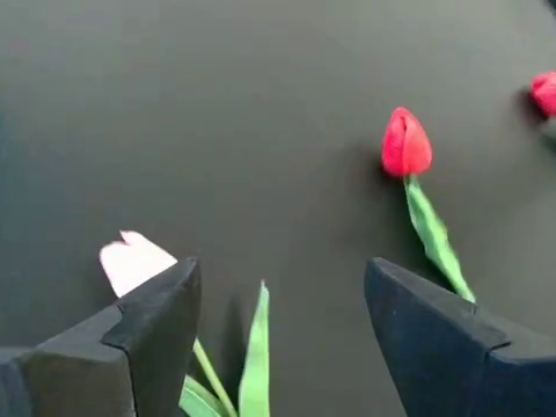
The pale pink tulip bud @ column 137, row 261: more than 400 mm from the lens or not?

no

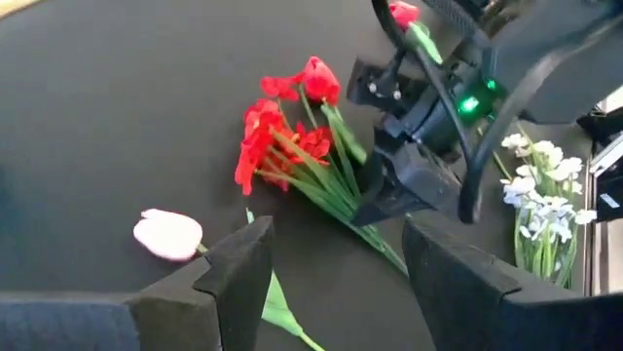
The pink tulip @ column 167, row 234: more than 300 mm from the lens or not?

no

